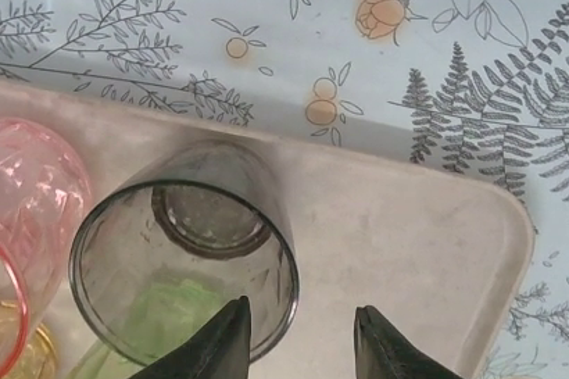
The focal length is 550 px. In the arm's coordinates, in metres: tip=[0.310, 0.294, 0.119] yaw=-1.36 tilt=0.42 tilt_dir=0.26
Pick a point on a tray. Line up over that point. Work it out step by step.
Tray: pixel (426, 246)
Going straight down, the gripper lands at: (309, 187)
Error right in the image ≈ 0.055 m
Error up in the image ≈ -0.028 m
Image right, in the arm's axes = (cos(yaw), sin(yaw)) = (cos(-1.36), sin(-1.36)) = (0.209, -0.978)
Image up, in the arm's axes = (-sin(yaw), cos(yaw)) = (0.978, 0.209)
Move = error right × image right + error up × image up = 0.055 × (0.209, -0.978) + (-0.028) × (0.978, 0.209) = (-0.016, -0.060) m
Goal = tip + move = (0.310, 0.294) + (-0.016, -0.060) = (0.294, 0.234) m
Length of the move = √((-0.016)² + (-0.060)²) = 0.062 m
Lined up already (within 0.02 m)? 0.062 ≥ 0.02, so no
